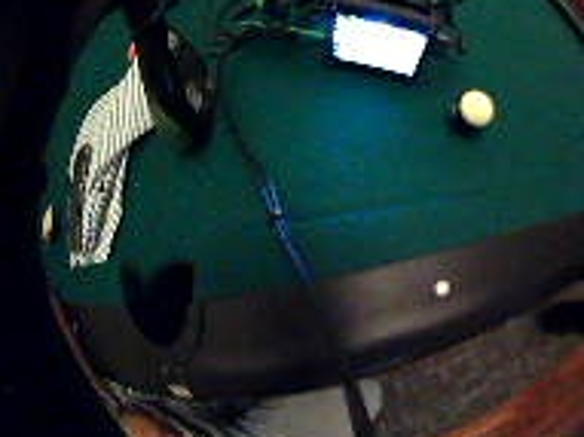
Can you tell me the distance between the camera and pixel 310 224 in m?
0.260

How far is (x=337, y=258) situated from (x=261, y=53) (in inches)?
11.70

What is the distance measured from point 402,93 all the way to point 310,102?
0.116 m

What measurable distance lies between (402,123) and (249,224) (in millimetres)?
206

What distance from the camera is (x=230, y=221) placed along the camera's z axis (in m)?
0.277

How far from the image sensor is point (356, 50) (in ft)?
0.831

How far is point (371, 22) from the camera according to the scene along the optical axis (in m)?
0.214

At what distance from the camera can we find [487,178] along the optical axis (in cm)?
22.1

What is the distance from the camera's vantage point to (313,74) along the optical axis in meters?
0.296

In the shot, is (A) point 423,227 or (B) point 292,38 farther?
(B) point 292,38

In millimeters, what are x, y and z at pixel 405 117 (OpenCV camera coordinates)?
(126, -121, 259)

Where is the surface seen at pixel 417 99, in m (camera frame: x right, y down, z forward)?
(0.144, -0.150, 0.259)

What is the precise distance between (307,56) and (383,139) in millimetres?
167

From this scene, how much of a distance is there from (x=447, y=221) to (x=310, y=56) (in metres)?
0.282

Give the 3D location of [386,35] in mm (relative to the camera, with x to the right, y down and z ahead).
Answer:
(83, -206, 219)

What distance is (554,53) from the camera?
0.675 ft

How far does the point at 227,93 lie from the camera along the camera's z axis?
12.55 inches

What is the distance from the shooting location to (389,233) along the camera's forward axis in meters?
0.240

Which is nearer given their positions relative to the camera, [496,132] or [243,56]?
[496,132]

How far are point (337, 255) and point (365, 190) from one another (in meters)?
0.072
